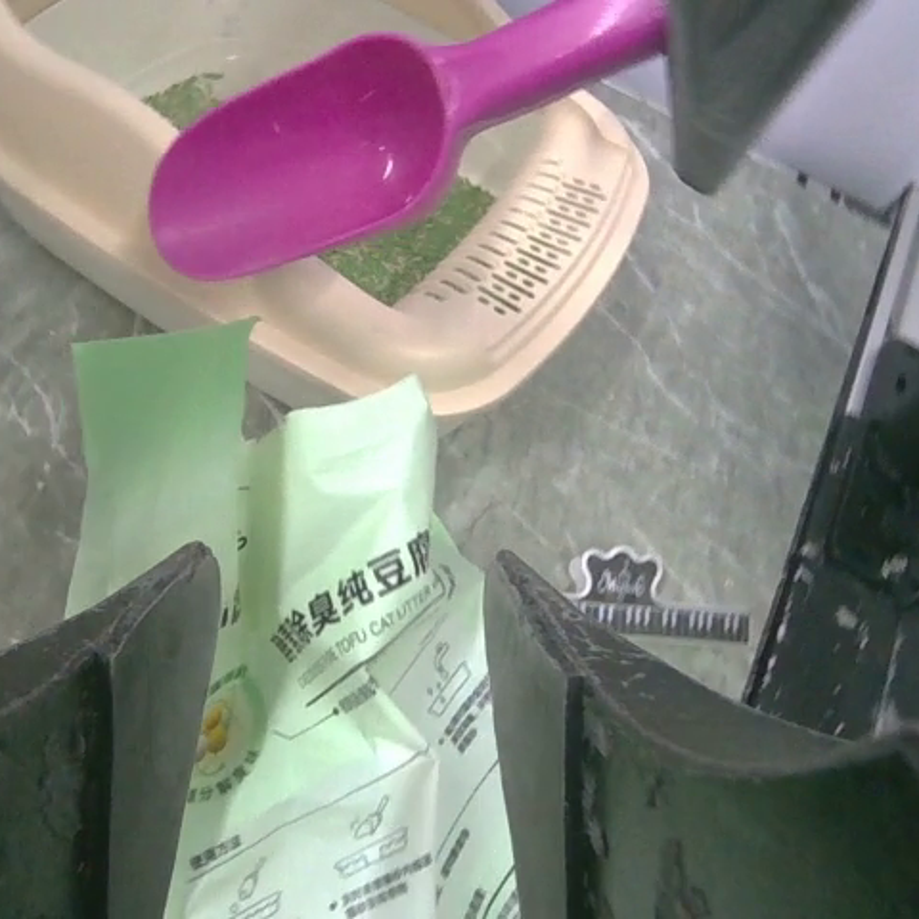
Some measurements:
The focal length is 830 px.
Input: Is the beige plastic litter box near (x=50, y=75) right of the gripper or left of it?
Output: It's left for the beige plastic litter box near (x=50, y=75).
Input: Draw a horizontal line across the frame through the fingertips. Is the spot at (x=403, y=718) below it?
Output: Yes.
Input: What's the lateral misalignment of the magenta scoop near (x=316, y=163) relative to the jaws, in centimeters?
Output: Close to 1.9 centimeters left.
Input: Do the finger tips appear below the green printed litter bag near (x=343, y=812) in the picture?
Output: No.
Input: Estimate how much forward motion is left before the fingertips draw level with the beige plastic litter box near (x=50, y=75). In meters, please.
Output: Looks like 0.281 meters.
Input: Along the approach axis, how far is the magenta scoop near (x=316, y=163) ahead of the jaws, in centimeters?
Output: Roughly 17.6 centimeters ahead of the tips.
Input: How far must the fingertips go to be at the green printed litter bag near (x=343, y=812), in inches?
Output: 5.5 inches from the fingertips.
